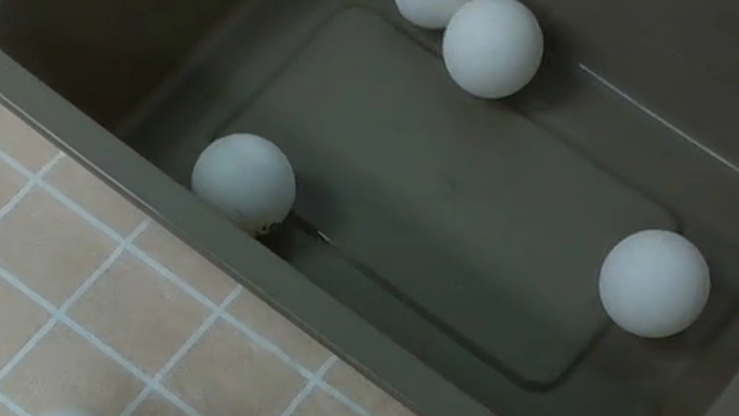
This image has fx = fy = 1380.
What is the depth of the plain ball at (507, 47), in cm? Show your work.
Physical size ≈ 3.9 cm
Opposite edges: (444, 47), (543, 47)
Apparent size = 543 − 444 = 99 px
Depth = focal length × physical size / apparent size = 1380 × 3.9 / 99 = 54.4 cm
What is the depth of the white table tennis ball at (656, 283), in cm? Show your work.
Physical size ≈ 4.0 cm
Opposite edges: (599, 283), (709, 283)
Apparent size = 709 − 599 = 110 px
Depth = focal length × physical size / apparent size = 1380 × 4.0 / 110 = 50.2 cm
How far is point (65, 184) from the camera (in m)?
0.56
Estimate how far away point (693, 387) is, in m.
0.51
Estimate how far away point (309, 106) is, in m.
0.58
